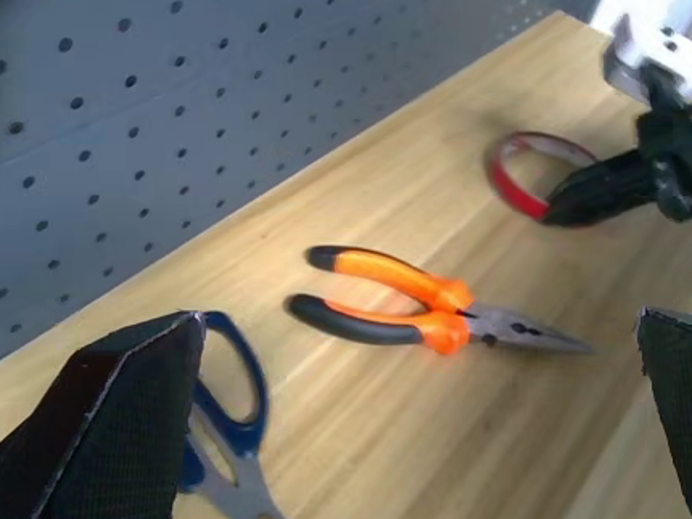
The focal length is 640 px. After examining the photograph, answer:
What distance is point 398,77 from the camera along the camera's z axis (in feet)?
1.388

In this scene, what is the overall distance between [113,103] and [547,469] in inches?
9.60

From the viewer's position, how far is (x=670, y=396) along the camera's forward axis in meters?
0.093

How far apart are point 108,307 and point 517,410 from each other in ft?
0.667

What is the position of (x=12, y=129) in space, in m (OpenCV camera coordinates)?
(-0.121, -0.047, 0.232)

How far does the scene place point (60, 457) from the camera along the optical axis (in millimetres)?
64

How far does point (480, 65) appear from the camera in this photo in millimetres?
502

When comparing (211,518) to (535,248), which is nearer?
(211,518)

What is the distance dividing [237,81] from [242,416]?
0.515 feet

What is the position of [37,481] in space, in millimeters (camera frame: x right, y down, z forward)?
(-30, 22, 62)

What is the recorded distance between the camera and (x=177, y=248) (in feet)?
1.116

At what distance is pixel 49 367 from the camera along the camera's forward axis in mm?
285

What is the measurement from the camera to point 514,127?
45.1 cm

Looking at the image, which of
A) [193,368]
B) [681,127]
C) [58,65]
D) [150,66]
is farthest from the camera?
[681,127]

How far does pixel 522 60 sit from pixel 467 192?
0.180 metres

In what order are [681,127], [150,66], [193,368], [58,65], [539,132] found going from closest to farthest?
[193,368]
[58,65]
[150,66]
[681,127]
[539,132]

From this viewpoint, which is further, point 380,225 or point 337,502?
point 380,225

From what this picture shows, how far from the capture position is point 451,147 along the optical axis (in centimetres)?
42.7

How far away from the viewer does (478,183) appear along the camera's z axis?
406 millimetres

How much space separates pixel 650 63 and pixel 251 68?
0.204m

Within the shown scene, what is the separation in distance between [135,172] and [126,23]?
71 millimetres

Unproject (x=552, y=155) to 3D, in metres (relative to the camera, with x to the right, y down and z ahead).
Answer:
(0.143, -0.072, 0.437)

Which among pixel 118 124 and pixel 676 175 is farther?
pixel 676 175
